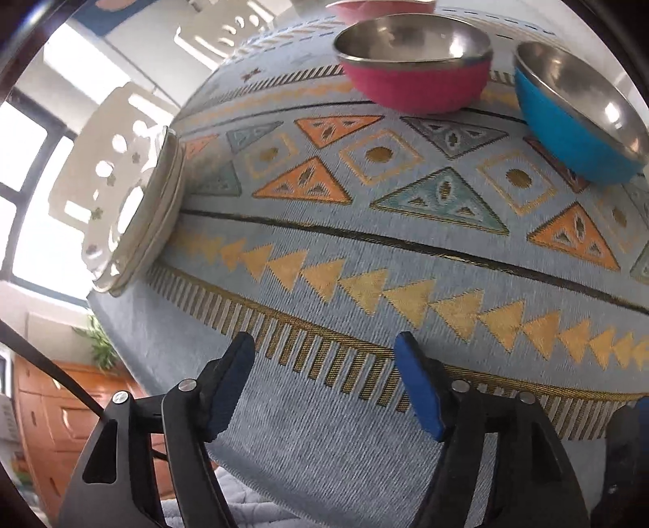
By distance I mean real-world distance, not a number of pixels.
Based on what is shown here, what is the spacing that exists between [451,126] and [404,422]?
19.7cm

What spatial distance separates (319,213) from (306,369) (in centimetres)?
9.9

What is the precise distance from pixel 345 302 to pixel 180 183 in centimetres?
17.6

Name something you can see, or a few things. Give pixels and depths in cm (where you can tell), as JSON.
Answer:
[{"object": "red steel-lined bowl", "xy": [413, 77], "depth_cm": 10.4}, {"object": "blue steel-lined bowl", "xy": [575, 121]}, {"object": "blue patterned tablecloth", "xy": [365, 252], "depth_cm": 14.3}, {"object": "pink bowl", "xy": [377, 5]}]

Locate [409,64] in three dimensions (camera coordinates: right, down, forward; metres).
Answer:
(0.049, -0.116, 0.097)

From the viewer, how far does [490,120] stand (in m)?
0.134

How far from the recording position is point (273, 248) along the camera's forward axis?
168 mm

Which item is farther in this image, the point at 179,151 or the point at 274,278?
the point at 179,151

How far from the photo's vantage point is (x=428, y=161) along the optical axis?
0.144 m

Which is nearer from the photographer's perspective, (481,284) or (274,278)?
(481,284)

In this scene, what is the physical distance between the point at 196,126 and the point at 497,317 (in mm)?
414

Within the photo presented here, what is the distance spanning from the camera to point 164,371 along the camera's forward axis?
179 mm

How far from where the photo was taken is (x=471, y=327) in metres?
0.110

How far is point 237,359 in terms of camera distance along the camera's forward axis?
95mm

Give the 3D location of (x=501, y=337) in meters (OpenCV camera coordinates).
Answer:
(0.093, 0.034, 0.101)

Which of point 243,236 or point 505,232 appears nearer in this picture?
point 505,232

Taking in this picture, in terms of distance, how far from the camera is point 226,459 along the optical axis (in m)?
0.134

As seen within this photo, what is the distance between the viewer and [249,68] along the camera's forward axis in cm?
30.7
